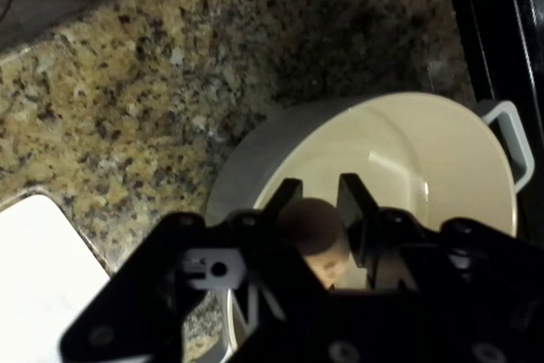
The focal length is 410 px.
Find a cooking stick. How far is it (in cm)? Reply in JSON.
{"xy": [314, 227], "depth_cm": 13.2}
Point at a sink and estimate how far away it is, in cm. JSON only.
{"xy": [32, 263], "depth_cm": 30.5}
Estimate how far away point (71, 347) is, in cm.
7.8
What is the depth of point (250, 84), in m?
0.333
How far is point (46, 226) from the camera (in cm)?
30.3
